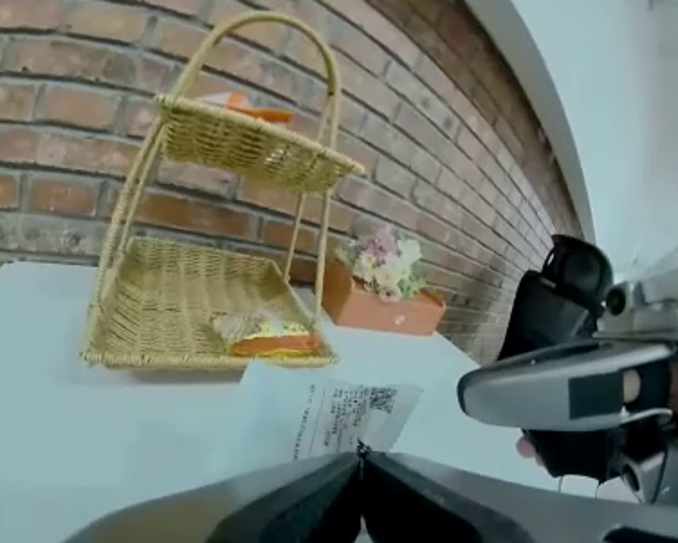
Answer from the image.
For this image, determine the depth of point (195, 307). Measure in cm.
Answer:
31.0 centimeters
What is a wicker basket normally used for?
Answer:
It is used for holding and storing small items.
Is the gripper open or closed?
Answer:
The gripper is closed, with its tips pinched together.
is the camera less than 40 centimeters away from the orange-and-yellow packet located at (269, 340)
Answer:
yes
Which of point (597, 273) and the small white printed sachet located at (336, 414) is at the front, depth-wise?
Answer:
the small white printed sachet located at (336, 414)
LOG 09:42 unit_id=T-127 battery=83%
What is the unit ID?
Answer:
T-127
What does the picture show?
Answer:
A gripper holds a pale printed packet over a white table, with a two-tier wicker basket and a box of flowers by a brick wall.
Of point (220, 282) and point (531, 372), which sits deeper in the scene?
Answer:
point (220, 282)
